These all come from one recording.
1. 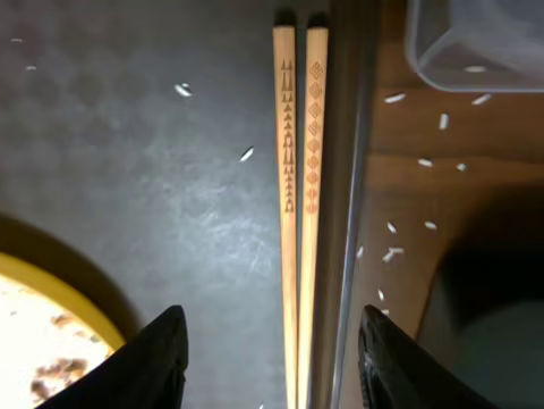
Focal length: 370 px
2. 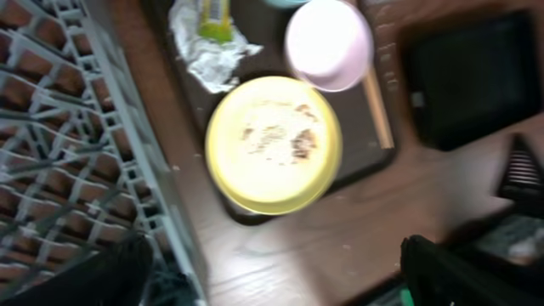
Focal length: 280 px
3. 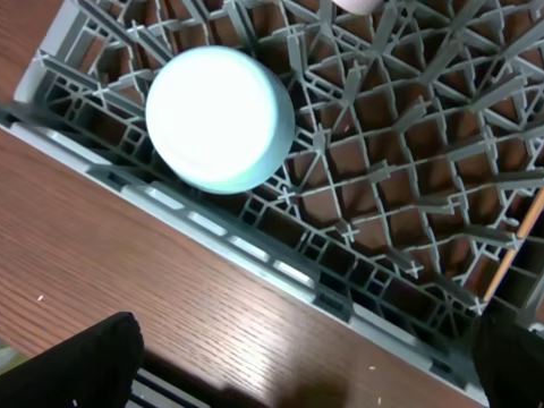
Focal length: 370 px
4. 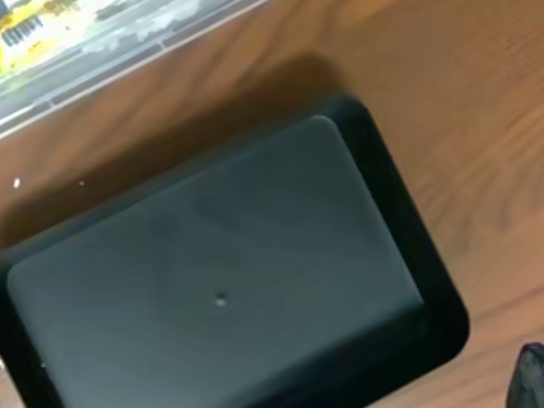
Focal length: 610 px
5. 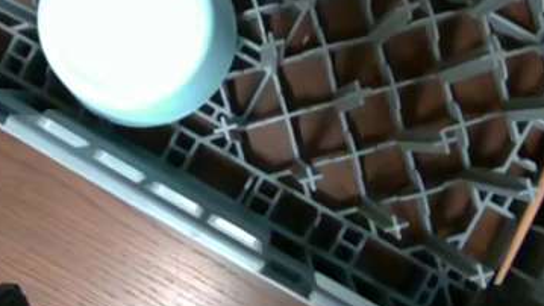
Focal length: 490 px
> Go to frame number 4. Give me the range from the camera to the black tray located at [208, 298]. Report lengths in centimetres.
40.7 cm.
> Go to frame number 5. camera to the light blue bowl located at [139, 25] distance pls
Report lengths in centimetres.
26.1 cm.
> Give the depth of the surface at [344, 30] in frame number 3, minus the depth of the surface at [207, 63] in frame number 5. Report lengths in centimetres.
6.6 cm.
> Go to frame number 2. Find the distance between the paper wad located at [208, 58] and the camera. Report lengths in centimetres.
33.6 cm.
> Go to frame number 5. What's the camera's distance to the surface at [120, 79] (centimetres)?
26.5 cm.
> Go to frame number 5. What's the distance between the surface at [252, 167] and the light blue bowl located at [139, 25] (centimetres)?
13.0 cm.
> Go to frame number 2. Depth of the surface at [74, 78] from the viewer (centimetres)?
31.3 cm.
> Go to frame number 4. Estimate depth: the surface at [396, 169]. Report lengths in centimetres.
43.4 cm.
